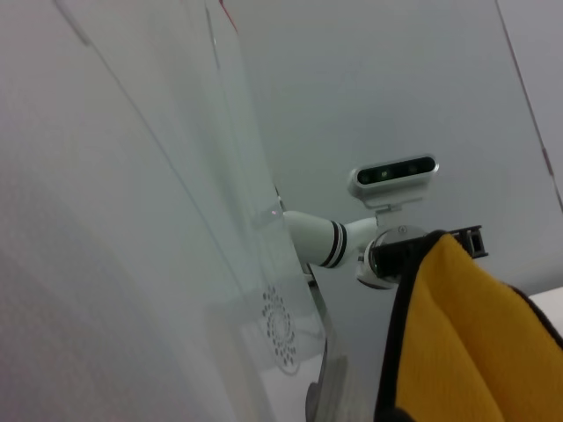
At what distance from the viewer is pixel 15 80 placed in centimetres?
15.0

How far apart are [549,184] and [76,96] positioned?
0.79 m

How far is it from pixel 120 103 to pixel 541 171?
2.467 feet

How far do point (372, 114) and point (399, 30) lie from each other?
12.7cm

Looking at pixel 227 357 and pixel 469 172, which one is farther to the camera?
pixel 469 172

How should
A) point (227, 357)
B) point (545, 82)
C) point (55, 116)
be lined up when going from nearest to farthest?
point (55, 116)
point (227, 357)
point (545, 82)

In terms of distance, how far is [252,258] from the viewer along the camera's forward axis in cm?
27.1

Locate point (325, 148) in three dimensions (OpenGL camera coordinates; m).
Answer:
(0.060, 0.103, -0.845)

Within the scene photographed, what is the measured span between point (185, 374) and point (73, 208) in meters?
0.07

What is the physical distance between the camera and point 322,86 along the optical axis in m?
0.82

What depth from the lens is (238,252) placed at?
0.26 meters

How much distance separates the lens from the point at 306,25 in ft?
2.65

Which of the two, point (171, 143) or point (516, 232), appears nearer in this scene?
point (171, 143)

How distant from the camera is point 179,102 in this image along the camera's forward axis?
0.24m

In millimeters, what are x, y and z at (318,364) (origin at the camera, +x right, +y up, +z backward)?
(19, -92, -324)

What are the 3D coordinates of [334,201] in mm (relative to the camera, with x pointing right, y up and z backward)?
(77, 18, -862)

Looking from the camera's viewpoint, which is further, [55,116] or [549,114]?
[549,114]

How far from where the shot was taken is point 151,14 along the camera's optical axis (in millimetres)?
233

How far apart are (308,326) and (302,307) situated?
12 millimetres

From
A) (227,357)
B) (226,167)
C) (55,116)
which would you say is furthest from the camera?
(226,167)

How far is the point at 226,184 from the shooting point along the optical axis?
10.49 inches

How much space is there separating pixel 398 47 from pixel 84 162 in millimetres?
706

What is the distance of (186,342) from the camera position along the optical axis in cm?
18.9
